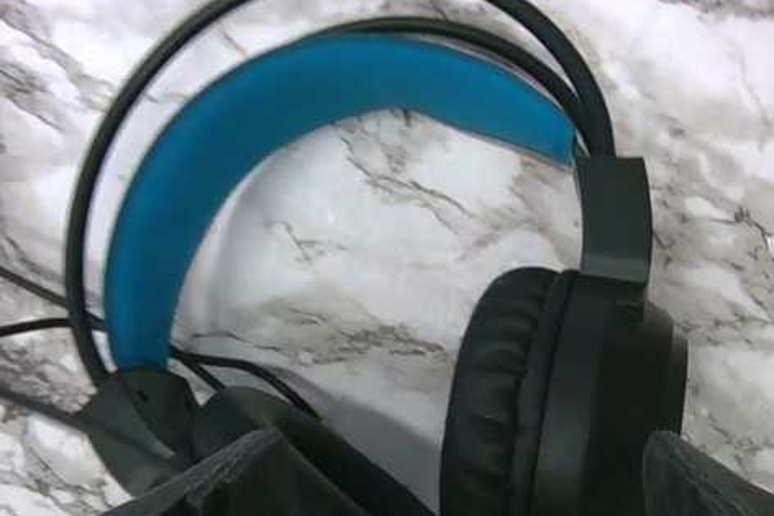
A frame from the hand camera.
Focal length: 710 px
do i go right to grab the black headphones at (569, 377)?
yes
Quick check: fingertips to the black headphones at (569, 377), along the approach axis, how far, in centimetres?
1.8
